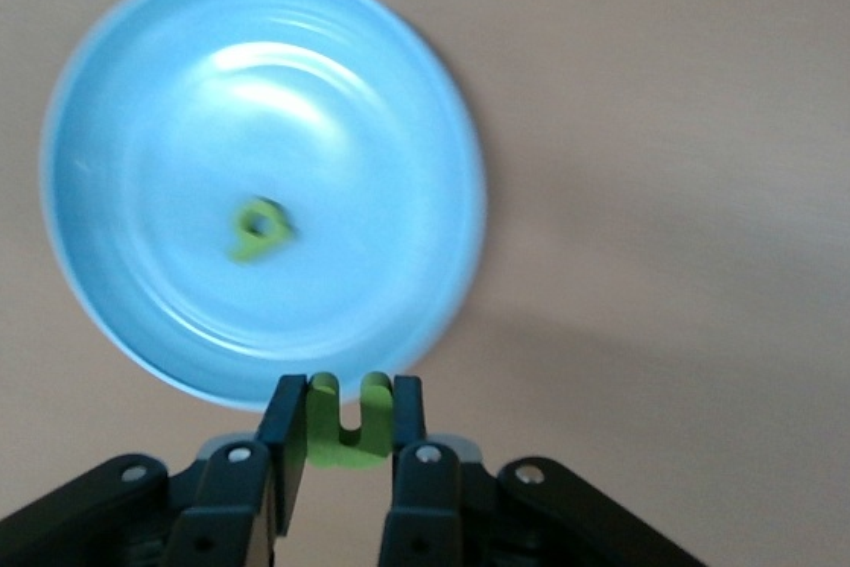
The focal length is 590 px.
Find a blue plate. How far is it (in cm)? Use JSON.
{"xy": [263, 183], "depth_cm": 27.7}
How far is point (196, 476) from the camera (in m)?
0.12
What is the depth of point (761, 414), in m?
0.27
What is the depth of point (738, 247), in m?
0.26
